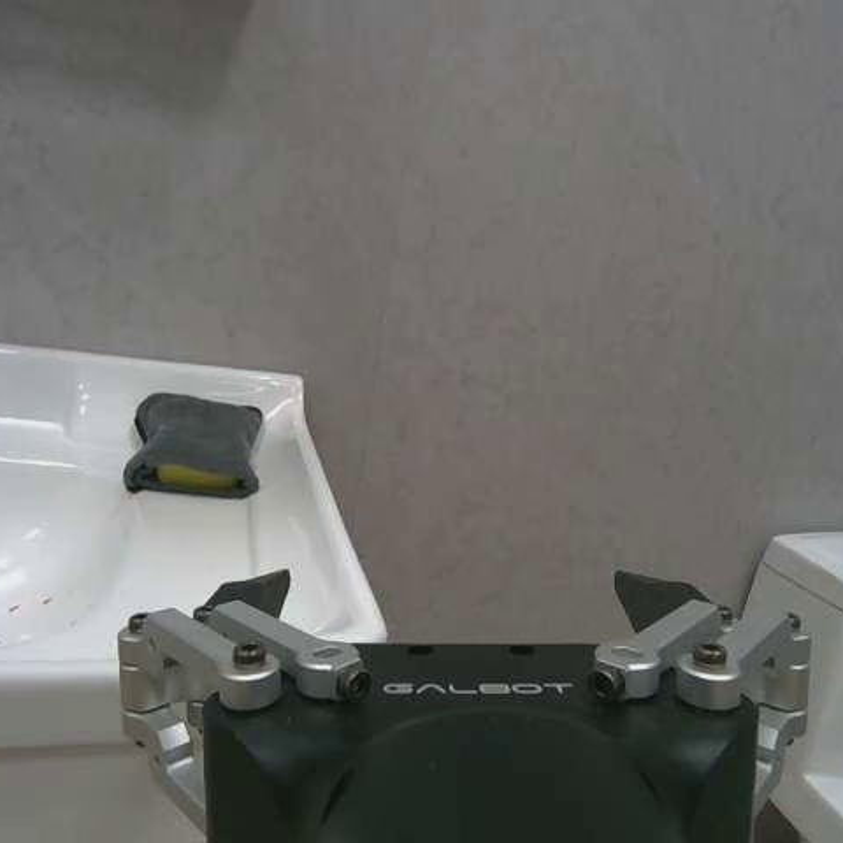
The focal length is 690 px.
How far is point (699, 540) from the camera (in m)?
0.945
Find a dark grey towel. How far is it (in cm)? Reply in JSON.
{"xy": [201, 434], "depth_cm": 58.6}
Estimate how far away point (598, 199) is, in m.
0.774
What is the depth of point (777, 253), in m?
0.851
